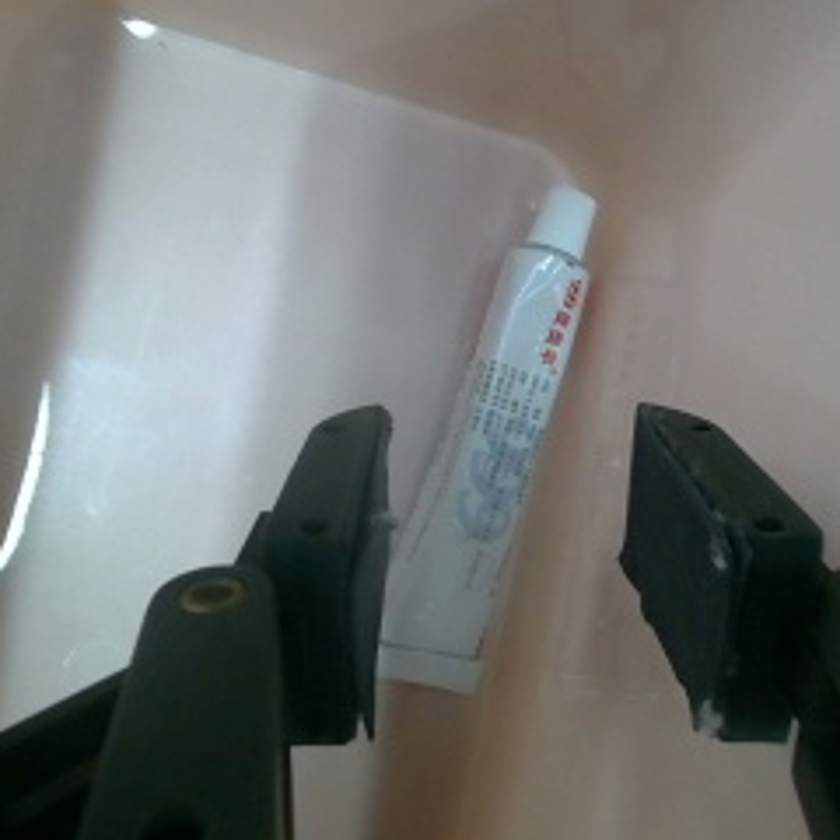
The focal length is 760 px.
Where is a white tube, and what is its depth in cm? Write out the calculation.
Pixel: (456, 533)
Edges: (418, 682), (556, 186)
Size in the image = √((556 − 418)² + (682 − 186)²) = 515 px
Physical size ≈ 13.0 cm
Depth = focal length × physical size ÷ size in the image = 760 × 13.0 ÷ 515 = 19.2 cm
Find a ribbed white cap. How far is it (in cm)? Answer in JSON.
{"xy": [565, 218], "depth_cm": 18.9}
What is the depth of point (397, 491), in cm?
19.7
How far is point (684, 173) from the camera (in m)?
0.160
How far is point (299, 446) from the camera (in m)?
0.191
